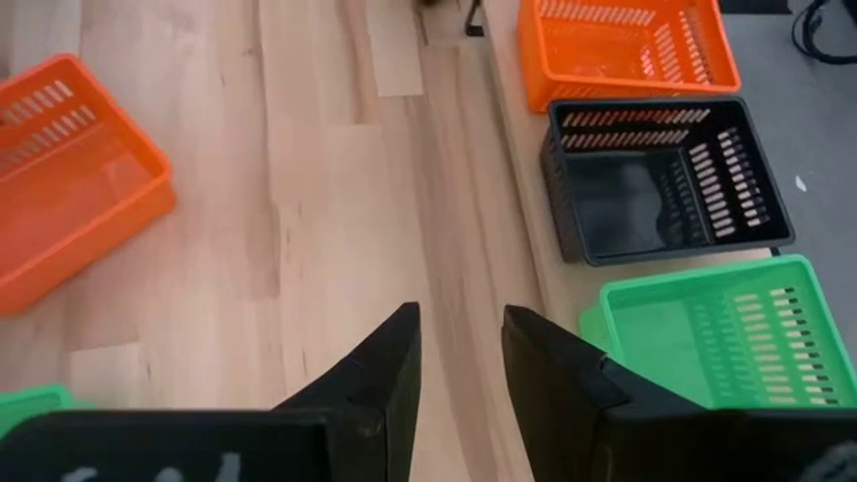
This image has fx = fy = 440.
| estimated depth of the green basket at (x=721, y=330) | 32 cm |
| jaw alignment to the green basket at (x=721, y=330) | right 21 cm / down 12 cm |
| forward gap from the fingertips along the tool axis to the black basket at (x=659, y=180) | 25 cm |
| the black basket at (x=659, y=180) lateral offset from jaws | right 18 cm |
